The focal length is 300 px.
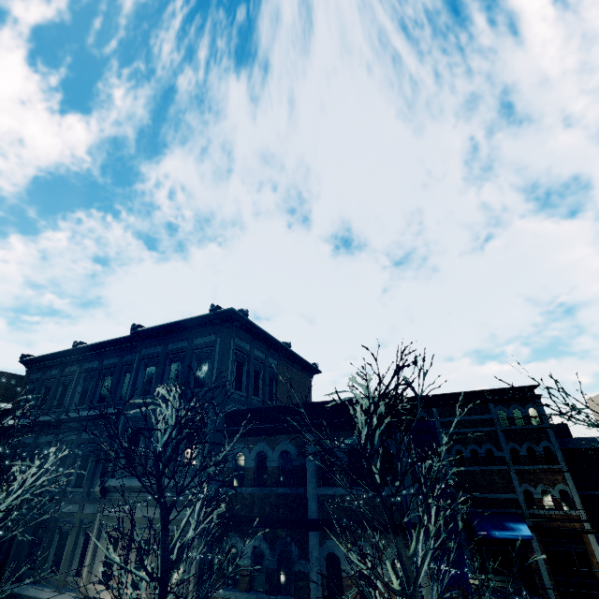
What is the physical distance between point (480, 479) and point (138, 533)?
22.5m

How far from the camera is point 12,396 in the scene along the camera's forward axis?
22422mm

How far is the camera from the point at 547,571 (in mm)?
18062

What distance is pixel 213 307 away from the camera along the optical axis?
546 inches

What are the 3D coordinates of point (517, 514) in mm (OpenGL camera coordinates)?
(14259, -14075, -19625)

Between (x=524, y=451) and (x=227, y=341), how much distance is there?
21959 millimetres

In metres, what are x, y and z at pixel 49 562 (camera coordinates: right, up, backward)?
(-10.68, -11.20, -12.77)

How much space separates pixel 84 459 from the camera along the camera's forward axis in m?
14.5

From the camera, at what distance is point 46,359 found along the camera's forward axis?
18500mm

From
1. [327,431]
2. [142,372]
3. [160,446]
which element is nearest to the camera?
[327,431]

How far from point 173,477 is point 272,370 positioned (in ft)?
35.5

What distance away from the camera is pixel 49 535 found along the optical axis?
13117 millimetres

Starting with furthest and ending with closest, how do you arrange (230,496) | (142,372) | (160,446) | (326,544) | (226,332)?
1. (142,372)
2. (226,332)
3. (230,496)
4. (326,544)
5. (160,446)

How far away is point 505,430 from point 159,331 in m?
23.2

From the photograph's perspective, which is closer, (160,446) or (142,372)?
(160,446)

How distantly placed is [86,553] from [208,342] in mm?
9206

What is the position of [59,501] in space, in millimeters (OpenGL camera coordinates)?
(-11003, -9244, -13727)

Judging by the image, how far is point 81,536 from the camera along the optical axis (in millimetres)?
12680

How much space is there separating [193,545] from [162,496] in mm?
5455

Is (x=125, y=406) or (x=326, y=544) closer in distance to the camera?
(x=326, y=544)

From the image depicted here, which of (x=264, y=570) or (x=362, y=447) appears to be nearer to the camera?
(x=362, y=447)

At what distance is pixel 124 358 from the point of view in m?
16.3

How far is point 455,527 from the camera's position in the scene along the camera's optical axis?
26.8ft
